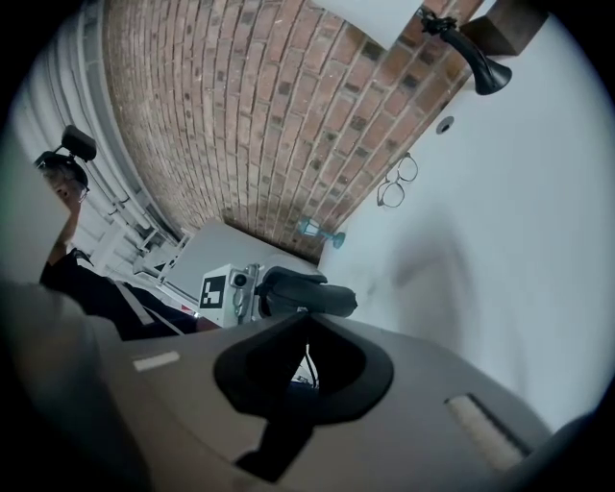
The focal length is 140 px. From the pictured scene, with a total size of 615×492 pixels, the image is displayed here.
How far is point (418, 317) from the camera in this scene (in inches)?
6.44

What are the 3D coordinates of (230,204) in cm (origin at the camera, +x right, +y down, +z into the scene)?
(-50.1, -22.6, 81.5)

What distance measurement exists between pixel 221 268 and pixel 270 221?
664 mm

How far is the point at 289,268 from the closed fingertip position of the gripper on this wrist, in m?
0.079

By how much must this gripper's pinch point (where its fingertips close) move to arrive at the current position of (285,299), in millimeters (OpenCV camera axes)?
(-17, 4, 27)

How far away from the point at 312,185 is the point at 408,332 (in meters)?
0.552

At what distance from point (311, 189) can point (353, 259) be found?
1.096 feet

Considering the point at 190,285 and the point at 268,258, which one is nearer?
the point at 268,258

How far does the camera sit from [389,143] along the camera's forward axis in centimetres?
35.6

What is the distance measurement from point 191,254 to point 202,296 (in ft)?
2.434

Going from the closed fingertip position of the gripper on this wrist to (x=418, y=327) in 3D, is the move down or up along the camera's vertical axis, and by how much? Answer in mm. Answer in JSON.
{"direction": "down", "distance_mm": 66}

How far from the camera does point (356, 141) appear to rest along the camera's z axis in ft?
1.261

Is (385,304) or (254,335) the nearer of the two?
(254,335)

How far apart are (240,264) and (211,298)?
682 millimetres

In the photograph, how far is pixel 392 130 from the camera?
32.2cm

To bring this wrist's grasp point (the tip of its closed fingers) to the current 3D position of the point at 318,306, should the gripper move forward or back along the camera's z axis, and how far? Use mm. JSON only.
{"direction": "forward", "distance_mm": 27}

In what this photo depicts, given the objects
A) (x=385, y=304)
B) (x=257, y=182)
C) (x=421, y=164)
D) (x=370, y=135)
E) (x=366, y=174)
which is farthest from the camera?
(x=257, y=182)

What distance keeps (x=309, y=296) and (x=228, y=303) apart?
0.431ft

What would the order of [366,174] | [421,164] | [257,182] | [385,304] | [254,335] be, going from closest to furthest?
[254,335]
[385,304]
[421,164]
[366,174]
[257,182]

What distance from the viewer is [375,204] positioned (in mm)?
443

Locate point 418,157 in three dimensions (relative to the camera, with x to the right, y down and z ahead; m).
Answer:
(0.274, -0.214, 0.291)

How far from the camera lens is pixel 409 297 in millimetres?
195

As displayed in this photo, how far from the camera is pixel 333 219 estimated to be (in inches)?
27.19

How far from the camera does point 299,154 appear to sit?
0.471 metres

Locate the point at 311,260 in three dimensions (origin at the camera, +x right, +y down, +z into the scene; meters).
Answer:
(0.005, 0.155, 1.107)

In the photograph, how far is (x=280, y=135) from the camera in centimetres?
42.9
